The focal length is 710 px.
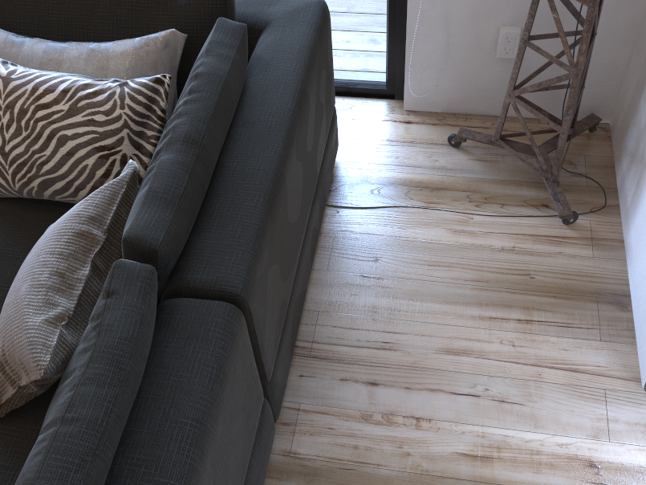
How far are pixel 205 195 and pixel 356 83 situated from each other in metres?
1.20

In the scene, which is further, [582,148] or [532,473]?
[582,148]

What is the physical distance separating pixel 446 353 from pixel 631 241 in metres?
0.62

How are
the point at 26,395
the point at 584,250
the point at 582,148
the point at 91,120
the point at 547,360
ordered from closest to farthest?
the point at 26,395 < the point at 91,120 < the point at 547,360 < the point at 584,250 < the point at 582,148

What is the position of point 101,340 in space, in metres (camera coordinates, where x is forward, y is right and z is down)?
(1.14, -0.35, 0.16)

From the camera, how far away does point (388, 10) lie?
2270 mm

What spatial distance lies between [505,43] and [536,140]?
35cm

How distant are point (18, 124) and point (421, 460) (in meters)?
1.21

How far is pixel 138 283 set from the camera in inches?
47.4

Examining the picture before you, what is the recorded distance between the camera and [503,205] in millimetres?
2170

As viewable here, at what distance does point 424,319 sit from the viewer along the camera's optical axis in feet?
6.33

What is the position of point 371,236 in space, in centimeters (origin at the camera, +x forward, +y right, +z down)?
(213, 15, -2)

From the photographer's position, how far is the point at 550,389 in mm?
1776

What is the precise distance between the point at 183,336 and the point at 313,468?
24.2 inches

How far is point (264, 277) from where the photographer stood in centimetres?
143

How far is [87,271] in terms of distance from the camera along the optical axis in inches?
51.1

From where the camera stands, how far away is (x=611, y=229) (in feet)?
6.85

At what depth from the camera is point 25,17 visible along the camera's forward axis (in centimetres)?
182

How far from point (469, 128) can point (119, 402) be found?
166 centimetres

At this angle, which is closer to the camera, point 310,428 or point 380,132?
point 310,428

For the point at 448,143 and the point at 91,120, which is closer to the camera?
the point at 91,120

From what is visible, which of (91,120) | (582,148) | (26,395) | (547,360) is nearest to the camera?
(26,395)

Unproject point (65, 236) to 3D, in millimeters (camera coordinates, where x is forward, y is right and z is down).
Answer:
(1343, -485, -11)
